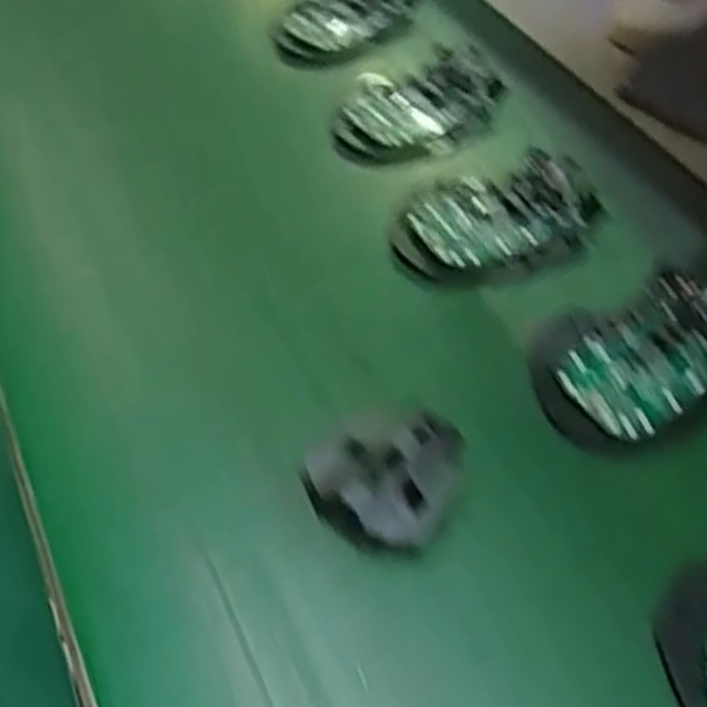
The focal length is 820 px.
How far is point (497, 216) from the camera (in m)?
0.420
